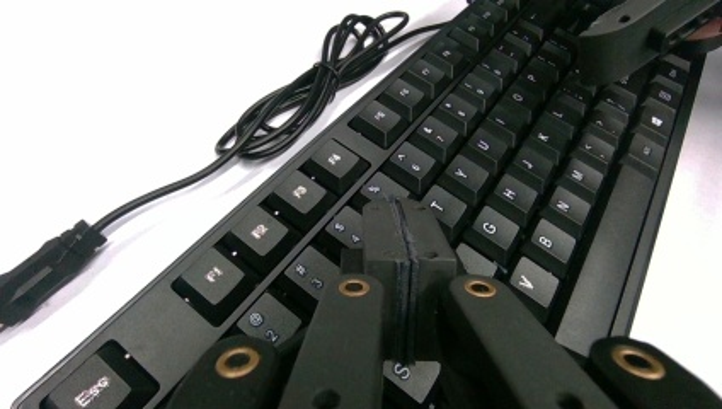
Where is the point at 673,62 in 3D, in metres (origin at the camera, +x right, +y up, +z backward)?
(0.175, 0.080, -0.205)

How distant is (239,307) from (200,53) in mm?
147

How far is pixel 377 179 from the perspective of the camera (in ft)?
0.434

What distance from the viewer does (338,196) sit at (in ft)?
0.432

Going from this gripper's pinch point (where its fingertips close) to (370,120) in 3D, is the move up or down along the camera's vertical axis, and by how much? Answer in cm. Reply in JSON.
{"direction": "up", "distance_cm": 4.1}

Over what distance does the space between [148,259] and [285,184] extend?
0.055 meters

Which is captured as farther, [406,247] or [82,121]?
[82,121]

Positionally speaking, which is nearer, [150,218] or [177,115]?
[150,218]

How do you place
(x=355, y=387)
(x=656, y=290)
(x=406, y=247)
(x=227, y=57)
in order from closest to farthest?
(x=355, y=387) → (x=406, y=247) → (x=656, y=290) → (x=227, y=57)

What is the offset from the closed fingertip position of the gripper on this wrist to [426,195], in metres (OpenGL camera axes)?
(0.014, 0.011, -0.018)

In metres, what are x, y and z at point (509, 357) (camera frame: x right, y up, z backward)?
(0.021, -0.021, -0.051)

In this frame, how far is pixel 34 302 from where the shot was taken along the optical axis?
0.113 metres

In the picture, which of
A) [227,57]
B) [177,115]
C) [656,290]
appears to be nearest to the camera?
[656,290]

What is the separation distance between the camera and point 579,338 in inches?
4.42

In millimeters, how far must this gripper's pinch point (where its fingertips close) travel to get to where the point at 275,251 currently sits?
37

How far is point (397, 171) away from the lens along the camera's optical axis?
0.450 ft

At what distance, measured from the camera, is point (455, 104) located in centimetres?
15.9

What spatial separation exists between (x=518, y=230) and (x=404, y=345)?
0.236 ft

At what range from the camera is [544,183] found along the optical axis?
143 millimetres

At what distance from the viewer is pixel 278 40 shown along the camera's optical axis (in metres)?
0.205

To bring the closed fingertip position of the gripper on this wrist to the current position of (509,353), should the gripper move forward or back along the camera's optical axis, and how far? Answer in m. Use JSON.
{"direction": "back", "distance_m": 0.062}

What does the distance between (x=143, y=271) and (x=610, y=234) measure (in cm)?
16.7

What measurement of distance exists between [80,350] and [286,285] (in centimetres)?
5.4

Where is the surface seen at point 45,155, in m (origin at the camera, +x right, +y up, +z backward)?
(-0.127, 0.020, -0.147)

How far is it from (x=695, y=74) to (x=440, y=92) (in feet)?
0.532

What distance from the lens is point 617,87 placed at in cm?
18.3

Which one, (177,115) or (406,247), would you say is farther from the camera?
(177,115)
